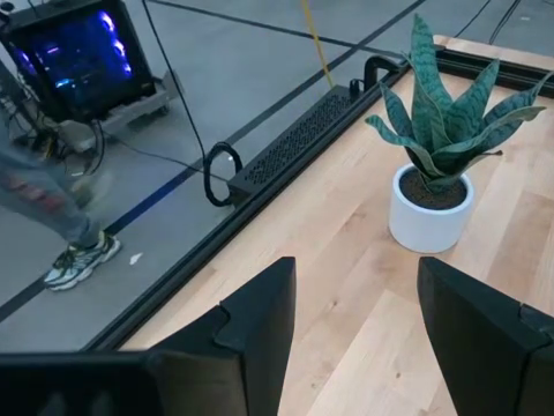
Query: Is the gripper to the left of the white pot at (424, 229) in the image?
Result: yes
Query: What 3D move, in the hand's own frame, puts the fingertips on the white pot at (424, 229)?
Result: 10.3 cm to the right, 11.3 cm down and 30.9 cm forward
